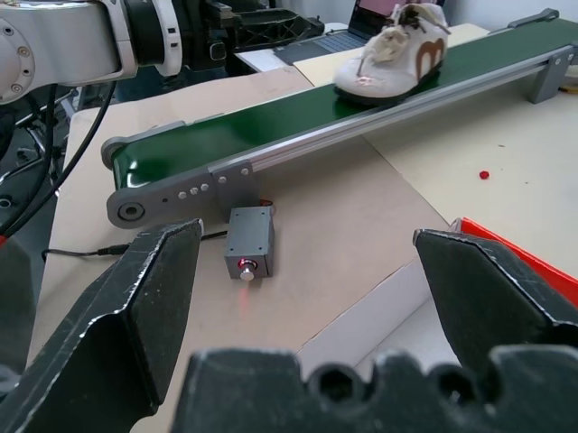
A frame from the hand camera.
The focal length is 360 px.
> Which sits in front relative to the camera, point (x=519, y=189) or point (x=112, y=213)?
Closer: point (x=112, y=213)
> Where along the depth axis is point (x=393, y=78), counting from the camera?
Approximately 36.8 centimeters.
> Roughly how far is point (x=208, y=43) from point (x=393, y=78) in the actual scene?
About 19.7 centimeters apart.
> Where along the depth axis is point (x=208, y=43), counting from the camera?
It's about 27.1 centimeters away.
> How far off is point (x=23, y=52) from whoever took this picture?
Point (x=23, y=52) sits about 22.7 centimeters away.
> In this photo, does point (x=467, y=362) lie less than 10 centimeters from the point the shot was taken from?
Yes
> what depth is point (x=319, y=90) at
42.2 centimeters from the camera.
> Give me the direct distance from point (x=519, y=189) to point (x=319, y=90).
It comes to 24.2 centimeters.
